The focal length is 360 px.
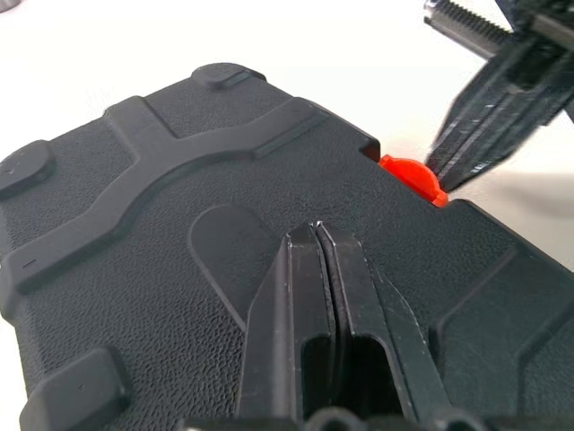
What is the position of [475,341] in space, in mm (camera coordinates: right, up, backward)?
(47, -31, -87)

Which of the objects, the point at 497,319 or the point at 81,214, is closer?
the point at 497,319

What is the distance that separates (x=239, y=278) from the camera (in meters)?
0.100

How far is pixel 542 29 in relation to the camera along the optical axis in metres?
0.126

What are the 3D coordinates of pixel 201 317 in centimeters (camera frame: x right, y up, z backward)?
(-2.3, -2.7, -9.5)

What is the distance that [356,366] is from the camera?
2.39 inches

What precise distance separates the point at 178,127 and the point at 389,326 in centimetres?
12.7

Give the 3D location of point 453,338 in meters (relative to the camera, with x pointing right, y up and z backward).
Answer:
(0.042, -0.030, -0.087)

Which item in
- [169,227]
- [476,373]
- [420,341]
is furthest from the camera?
[169,227]

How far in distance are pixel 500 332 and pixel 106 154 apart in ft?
0.485

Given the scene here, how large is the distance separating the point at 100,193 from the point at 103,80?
0.185m

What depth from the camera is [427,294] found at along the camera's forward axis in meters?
0.096

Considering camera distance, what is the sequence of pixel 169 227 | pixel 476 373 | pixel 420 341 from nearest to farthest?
pixel 420 341 → pixel 476 373 → pixel 169 227

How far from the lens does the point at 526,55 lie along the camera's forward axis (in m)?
0.128

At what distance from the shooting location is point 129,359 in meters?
0.090

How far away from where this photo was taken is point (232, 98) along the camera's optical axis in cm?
16.4

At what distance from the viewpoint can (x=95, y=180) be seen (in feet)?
0.436

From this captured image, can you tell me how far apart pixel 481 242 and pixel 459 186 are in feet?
0.130

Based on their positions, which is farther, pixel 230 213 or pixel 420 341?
pixel 230 213

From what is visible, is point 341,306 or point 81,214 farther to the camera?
point 81,214

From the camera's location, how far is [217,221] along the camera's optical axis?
4.47 inches

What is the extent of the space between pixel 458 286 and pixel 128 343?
0.295ft
